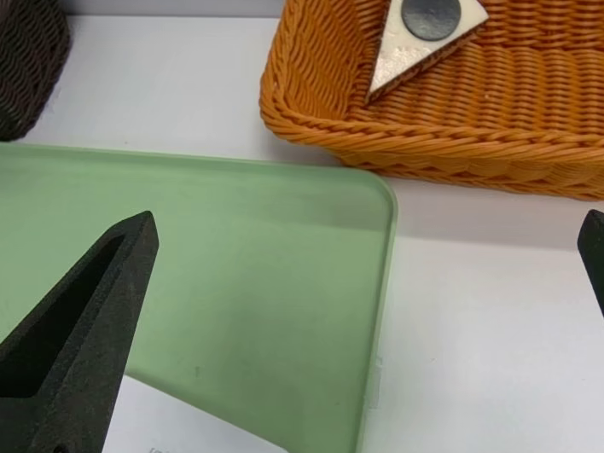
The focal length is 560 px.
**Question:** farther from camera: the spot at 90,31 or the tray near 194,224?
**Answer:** spot at 90,31

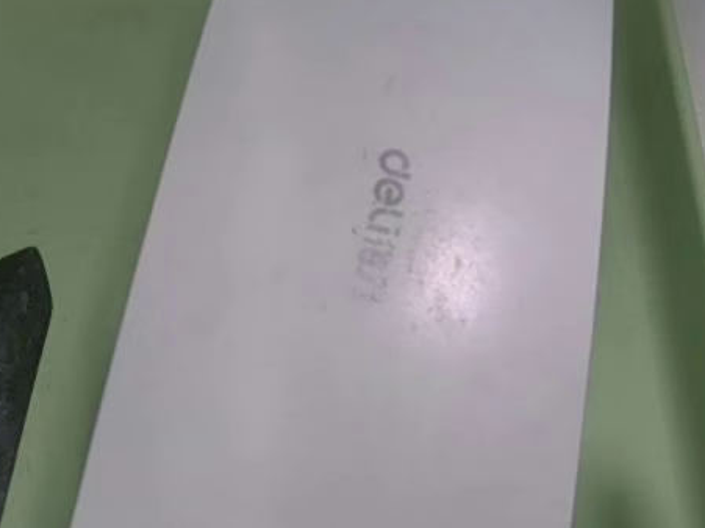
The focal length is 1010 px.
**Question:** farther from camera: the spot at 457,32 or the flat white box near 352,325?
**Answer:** spot at 457,32

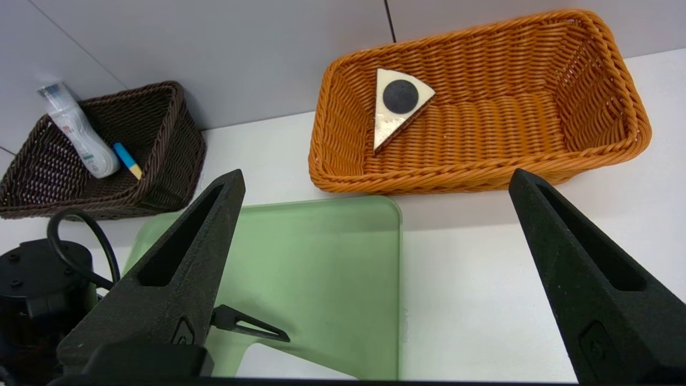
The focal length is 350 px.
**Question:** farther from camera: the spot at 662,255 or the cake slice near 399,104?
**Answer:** cake slice near 399,104

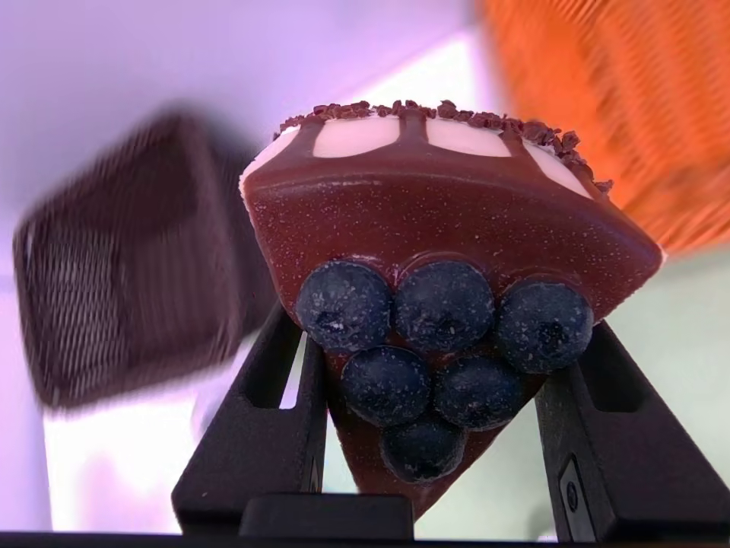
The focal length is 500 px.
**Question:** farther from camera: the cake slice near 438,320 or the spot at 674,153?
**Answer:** spot at 674,153

